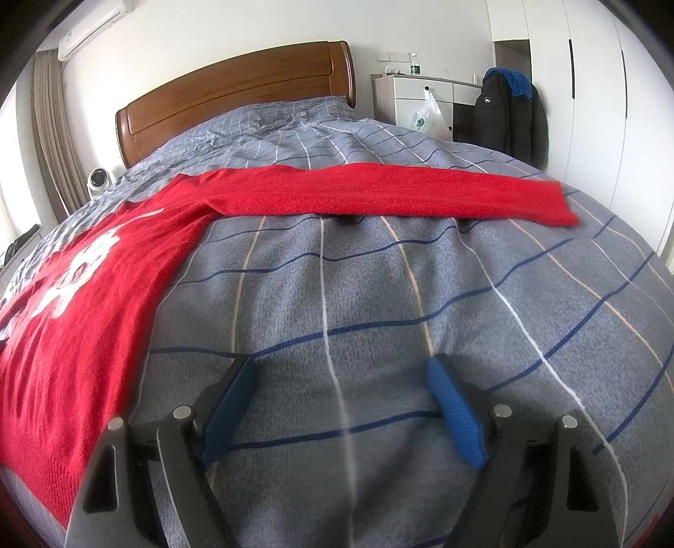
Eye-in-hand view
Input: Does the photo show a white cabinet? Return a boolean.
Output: True
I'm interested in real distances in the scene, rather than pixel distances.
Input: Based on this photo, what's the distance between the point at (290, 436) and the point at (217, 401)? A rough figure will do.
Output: Between the point at (290, 436) and the point at (217, 401), the distance is 1 inch.
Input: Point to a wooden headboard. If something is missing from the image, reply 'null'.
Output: (236, 97)
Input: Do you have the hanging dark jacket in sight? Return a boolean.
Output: True
